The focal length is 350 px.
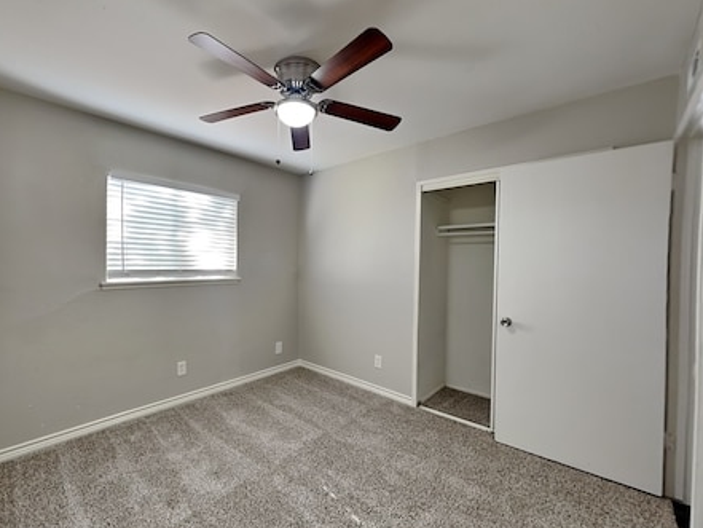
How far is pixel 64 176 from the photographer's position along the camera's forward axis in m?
2.12

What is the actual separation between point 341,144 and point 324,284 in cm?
148

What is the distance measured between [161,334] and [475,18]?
2890mm

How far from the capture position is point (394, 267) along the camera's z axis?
3.35 m

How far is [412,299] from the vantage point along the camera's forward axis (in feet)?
10.7

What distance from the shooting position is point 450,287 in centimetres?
373

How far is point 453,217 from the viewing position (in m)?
3.72

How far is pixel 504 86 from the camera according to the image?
229cm

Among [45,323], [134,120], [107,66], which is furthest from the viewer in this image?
[134,120]

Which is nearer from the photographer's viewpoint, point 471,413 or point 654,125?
point 654,125

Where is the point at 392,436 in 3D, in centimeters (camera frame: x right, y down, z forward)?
(27, 127, 262)

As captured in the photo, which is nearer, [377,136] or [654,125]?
[654,125]

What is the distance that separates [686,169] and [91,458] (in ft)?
12.7

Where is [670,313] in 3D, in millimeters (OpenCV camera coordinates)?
(1730, 284, 2274)

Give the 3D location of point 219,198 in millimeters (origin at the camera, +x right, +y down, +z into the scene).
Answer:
(-1294, -621, 3171)

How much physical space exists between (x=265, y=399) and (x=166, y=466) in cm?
115

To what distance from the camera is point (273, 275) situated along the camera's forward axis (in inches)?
147

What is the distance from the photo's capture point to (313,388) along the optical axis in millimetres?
3414

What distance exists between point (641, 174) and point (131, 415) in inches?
148

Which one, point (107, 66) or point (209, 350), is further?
point (209, 350)

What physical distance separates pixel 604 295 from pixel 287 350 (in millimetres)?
2853

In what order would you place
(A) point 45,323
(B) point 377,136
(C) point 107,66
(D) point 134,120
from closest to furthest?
1. (C) point 107,66
2. (A) point 45,323
3. (D) point 134,120
4. (B) point 377,136

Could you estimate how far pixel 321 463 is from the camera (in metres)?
2.19
